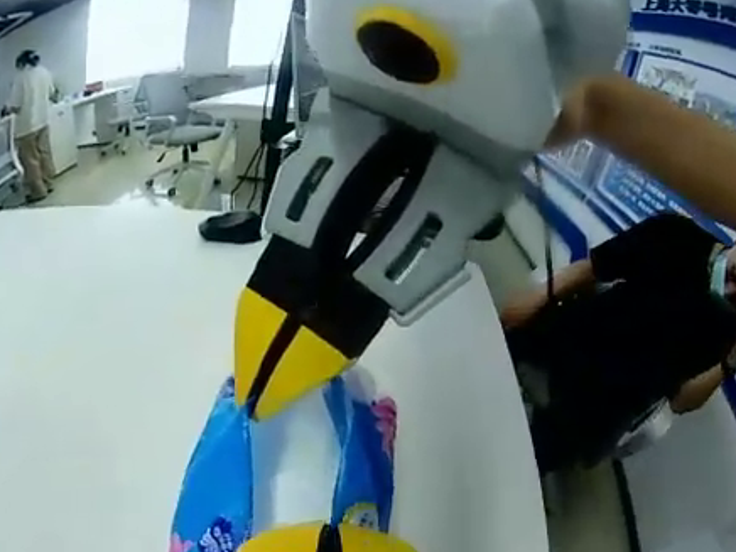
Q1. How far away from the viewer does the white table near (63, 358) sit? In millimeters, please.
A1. ~260mm

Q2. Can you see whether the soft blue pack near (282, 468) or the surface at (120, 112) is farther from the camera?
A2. the surface at (120, 112)

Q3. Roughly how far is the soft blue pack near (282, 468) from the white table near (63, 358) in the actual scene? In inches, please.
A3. ~10in

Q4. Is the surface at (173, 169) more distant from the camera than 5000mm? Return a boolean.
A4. false

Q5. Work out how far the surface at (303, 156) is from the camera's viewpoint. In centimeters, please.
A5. ~12cm

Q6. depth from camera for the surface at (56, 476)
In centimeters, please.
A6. ~17cm

